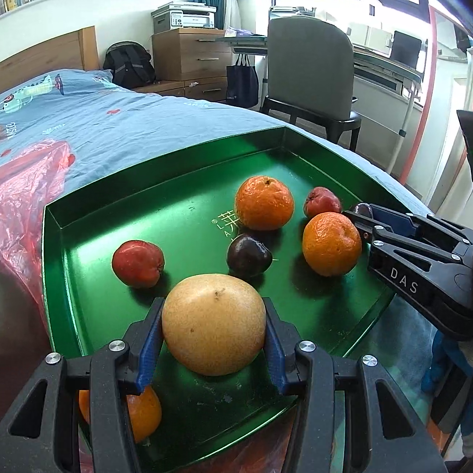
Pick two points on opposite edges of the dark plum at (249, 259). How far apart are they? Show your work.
Real span ≈ 2.8 cm
Opposite edges: (229, 246), (265, 270)
Span in pixels = √((265 − 229)² + (270 − 246)²) = 43 px
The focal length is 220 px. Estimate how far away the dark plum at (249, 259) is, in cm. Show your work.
Distance = focal length × real span ÷ span in pixels = 220 × 2.8 ÷ 43 = 14.3 cm
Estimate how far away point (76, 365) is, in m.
0.068
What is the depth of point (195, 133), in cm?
30.4
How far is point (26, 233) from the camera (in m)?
0.167
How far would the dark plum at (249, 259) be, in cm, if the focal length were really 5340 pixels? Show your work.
Distance = focal length × real span ÷ span in pixels = 5340 × 2.8 ÷ 43 = 347.7 cm
